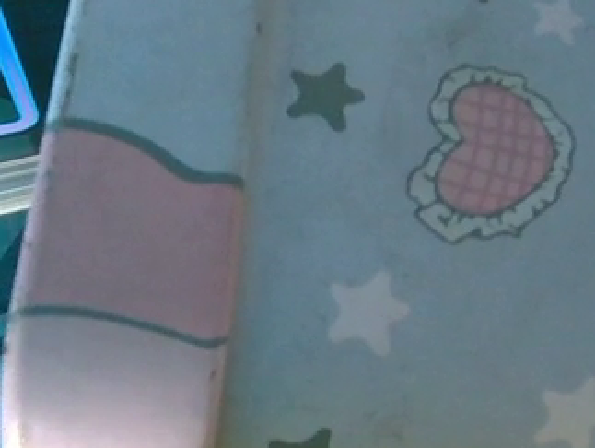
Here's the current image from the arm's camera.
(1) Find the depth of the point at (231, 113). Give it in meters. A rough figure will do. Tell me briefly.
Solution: Relative to the camera, the point at (231, 113) sits at a depth of 0.07m.
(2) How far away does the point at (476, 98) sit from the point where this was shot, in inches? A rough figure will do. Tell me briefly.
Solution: Measured from the camera, the point at (476, 98) is 3in away.
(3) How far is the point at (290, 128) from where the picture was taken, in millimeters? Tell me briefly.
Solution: The estimated depth of the point at (290, 128) from the camera is 74mm.
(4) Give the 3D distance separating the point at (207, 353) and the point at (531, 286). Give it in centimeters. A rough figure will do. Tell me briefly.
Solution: The point at (207, 353) and the point at (531, 286) sit about 3cm from each other.
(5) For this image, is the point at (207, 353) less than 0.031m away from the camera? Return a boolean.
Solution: False
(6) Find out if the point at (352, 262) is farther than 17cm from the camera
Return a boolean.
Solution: False
